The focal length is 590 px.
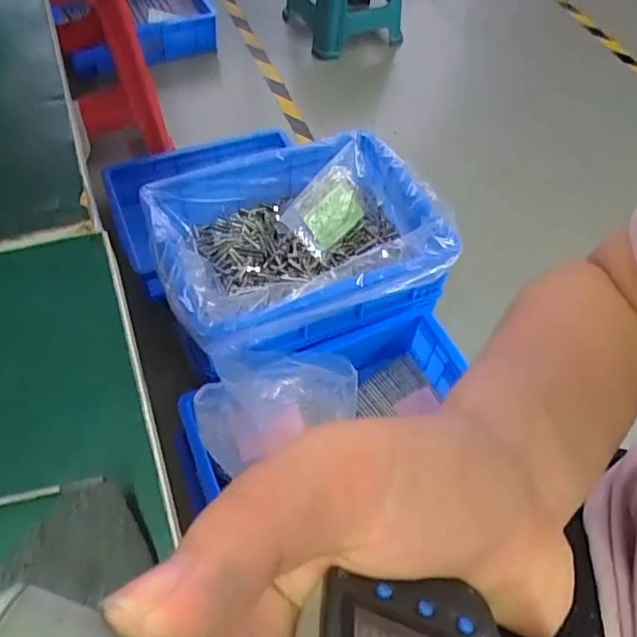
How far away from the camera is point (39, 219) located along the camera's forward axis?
0.277 m

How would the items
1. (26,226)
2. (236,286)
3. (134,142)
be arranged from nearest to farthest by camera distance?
(26,226), (236,286), (134,142)

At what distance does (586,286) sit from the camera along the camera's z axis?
0.265 meters

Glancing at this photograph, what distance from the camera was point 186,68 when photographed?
4.789 feet

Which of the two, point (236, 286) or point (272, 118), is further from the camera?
point (272, 118)

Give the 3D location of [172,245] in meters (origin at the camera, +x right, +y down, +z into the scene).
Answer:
(-0.201, -0.100, 0.810)

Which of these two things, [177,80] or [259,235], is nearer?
[259,235]

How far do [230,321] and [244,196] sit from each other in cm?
26.9

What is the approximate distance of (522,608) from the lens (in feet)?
0.464

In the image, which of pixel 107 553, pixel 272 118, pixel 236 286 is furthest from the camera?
pixel 272 118

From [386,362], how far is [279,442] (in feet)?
0.781

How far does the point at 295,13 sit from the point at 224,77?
23.4cm

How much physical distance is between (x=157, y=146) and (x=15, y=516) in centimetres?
113.2

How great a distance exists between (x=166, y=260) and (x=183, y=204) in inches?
5.19

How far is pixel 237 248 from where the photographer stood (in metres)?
0.922

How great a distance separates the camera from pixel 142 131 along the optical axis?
1205 mm

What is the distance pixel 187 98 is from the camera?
5.027 ft

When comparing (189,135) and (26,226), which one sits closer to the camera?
(26,226)

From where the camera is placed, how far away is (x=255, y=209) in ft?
3.132

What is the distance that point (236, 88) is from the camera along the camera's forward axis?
147.6 cm

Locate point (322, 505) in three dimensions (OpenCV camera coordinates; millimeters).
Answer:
(1, 36, 114)

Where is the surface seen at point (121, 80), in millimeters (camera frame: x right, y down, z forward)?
(-377, -454, 1120)

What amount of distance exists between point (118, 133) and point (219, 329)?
0.691 meters
